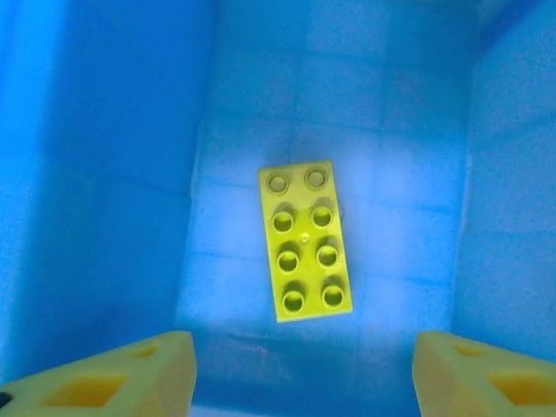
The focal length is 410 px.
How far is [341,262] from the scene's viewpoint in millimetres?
166

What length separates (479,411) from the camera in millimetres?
61

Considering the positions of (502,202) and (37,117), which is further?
(502,202)

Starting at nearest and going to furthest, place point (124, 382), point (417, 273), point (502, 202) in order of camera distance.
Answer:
point (124, 382) → point (502, 202) → point (417, 273)

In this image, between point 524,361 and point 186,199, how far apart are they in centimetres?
14.2

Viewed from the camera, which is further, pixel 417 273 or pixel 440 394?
pixel 417 273

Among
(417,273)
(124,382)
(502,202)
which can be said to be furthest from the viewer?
(417,273)

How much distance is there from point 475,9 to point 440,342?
16.8 centimetres

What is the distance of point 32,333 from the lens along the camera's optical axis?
8.8cm

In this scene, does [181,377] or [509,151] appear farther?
[509,151]

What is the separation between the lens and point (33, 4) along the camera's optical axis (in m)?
0.086

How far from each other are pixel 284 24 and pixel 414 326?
15.3 centimetres

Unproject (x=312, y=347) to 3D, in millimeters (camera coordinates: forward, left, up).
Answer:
(182, -15, -63)

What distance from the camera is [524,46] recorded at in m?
0.147

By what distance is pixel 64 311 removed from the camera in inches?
3.89

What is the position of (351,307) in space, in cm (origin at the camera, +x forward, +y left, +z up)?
(16.5, -3.0, -4.0)

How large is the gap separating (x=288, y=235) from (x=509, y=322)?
3.42 inches

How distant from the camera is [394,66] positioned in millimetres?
187

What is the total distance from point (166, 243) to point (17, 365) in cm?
8.1

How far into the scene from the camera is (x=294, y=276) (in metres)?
0.166

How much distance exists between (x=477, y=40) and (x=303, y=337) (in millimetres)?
160

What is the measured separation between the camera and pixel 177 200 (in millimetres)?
170

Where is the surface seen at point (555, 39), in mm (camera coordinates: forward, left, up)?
(128, -93, 56)
